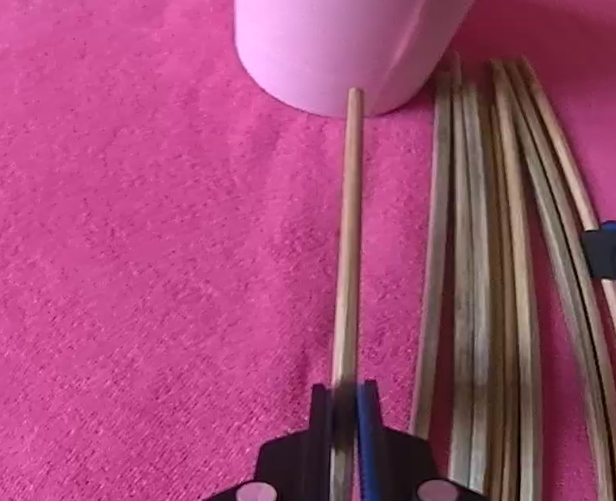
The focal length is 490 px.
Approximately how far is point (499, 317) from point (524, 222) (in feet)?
0.12

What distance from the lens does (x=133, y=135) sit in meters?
0.16

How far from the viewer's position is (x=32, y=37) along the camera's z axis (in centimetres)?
17.2

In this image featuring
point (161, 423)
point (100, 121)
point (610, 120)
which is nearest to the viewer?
point (161, 423)

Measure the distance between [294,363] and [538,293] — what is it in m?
0.09

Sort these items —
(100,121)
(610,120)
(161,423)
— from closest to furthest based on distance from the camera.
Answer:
(161,423)
(100,121)
(610,120)

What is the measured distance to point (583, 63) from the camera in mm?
199

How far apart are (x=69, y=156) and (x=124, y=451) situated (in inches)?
4.05

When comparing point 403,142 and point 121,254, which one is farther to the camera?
point 403,142

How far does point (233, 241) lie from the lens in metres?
0.16

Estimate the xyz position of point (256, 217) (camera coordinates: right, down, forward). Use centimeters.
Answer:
(-1.7, -1.1, 16.1)

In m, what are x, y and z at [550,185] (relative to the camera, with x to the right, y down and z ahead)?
(0.095, -0.027, 0.175)

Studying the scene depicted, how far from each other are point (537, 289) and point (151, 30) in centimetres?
18.1

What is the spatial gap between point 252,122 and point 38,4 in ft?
0.41

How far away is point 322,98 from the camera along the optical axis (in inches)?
6.47

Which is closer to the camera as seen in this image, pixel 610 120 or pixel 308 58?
pixel 308 58

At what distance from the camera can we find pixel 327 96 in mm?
163

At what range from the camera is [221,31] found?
0.587 ft

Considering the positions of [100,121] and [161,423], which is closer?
[161,423]

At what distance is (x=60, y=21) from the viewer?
0.17 metres

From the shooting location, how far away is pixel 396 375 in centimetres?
15.1

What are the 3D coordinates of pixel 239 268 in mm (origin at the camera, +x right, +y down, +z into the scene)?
(-22, 6, 155)
